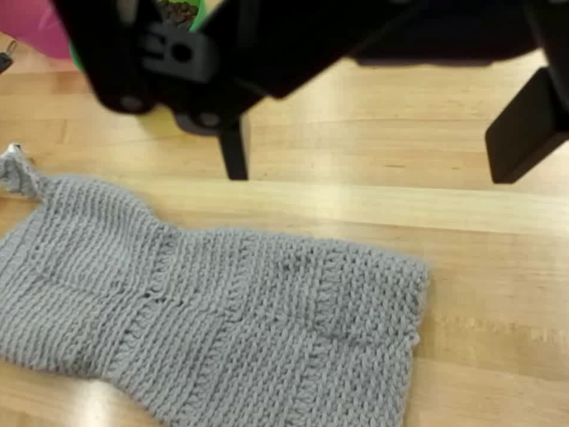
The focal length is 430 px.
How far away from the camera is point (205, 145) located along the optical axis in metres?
0.30

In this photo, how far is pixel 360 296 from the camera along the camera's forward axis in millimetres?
231

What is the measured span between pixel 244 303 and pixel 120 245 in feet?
0.31

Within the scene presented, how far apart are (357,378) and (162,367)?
10.6 centimetres

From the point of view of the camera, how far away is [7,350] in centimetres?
25.9

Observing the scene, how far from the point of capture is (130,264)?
0.27m

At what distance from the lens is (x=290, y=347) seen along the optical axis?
233mm

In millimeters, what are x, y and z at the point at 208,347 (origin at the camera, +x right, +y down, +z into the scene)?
(-42, 74, 239)

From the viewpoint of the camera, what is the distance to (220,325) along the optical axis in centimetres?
24.3

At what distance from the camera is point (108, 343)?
24.9cm

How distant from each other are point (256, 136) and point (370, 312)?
0.14 metres

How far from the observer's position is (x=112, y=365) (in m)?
0.24

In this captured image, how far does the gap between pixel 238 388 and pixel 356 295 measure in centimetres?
7.9

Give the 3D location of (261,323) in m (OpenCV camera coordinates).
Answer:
(-0.013, 0.061, 0.240)

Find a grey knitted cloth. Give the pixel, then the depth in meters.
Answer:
[225,314], 0.245 meters
